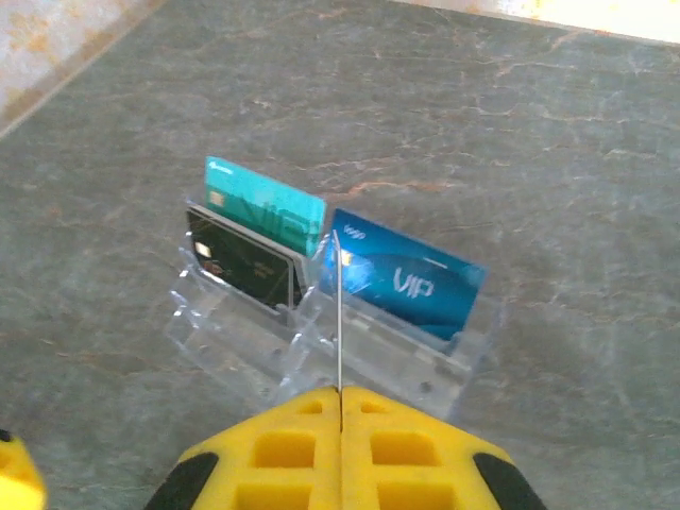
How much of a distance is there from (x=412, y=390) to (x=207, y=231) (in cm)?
15.8

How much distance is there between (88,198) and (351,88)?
29.7cm

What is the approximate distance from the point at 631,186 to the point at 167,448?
0.401m

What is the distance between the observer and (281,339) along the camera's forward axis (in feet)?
1.023

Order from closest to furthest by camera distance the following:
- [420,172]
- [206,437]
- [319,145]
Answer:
[206,437]
[420,172]
[319,145]

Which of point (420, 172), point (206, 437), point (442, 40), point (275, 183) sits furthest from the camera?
point (442, 40)

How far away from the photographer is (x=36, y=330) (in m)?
0.352

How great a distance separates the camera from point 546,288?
298mm

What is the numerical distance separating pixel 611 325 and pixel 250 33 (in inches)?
20.39

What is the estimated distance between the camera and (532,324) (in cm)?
28.6

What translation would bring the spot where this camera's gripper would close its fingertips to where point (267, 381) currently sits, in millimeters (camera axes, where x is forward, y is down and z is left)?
(203, 58, 56)

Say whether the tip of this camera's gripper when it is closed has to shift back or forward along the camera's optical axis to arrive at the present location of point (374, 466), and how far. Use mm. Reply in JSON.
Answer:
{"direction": "back", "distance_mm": 33}

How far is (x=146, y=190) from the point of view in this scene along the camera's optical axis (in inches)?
16.43

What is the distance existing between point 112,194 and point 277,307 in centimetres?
27.1

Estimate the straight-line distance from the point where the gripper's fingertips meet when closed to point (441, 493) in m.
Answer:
0.038

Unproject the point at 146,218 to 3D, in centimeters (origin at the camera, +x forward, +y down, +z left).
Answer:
(39.7, -3.2, 19.1)

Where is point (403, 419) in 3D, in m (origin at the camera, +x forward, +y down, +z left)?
(0.074, 0.030, -0.011)

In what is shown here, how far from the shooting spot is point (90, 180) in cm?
44.0

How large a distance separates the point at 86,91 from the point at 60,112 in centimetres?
4.2

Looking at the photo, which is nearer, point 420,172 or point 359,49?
point 420,172

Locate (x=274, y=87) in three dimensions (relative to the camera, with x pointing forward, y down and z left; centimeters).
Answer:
(46.7, -18.5, 7.9)

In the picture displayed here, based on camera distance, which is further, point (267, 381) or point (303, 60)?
point (303, 60)

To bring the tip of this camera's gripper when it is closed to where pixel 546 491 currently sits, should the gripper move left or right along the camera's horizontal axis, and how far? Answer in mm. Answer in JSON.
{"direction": "right", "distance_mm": 116}

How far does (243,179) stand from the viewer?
0.253 metres

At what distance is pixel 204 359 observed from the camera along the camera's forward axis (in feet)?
1.028

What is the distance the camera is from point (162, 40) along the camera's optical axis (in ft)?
1.847

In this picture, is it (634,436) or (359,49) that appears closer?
(634,436)
